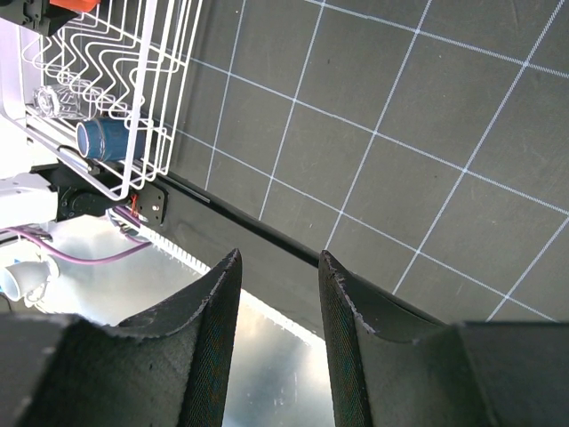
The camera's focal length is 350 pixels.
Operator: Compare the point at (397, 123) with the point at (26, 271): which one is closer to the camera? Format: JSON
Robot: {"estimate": "point at (397, 123)"}
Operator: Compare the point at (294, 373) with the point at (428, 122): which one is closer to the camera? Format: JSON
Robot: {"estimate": "point at (428, 122)"}
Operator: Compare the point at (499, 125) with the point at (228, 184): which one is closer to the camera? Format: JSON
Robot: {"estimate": "point at (499, 125)"}
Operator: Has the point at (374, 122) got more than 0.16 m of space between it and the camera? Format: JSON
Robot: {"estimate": true}
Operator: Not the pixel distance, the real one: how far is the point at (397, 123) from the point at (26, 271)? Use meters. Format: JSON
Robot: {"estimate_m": 0.878}
